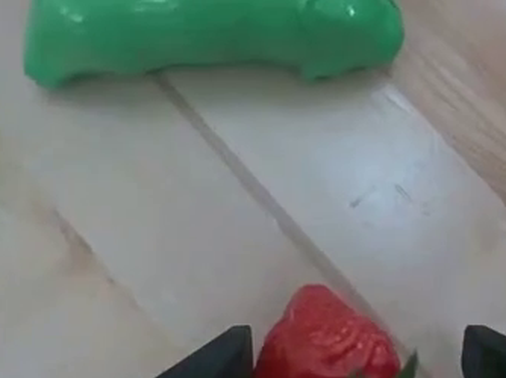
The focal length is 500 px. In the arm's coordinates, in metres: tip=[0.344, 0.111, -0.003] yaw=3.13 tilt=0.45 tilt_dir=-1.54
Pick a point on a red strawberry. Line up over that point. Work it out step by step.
Red strawberry: at (321, 353)
Going straight down, the gripper lands at: (360, 344)
Gap right in the picture ≈ -0.009 m
Gap up in the picture ≈ -0.001 m
Picture right, in the arm's axes = (cos(yaw), sin(yaw)) = (cos(3.13), sin(3.13)) = (-1.000, 0.012)
Picture up, in the arm's axes = (-sin(yaw), cos(yaw)) = (-0.012, -1.000)
Move = gap right × picture right + gap up × picture up = -0.009 × (-1.000, 0.012) + (-0.001) × (-0.012, -1.000) = (0.009, 0.001) m
New position = tip + move = (0.344, 0.111) + (0.009, 0.001) = (0.353, 0.112) m
Distance to move = √(0.009² + 0.001²) = 0.009 m
Already lined up (within 0.02 m)? 0.009 < 0.02, so yes
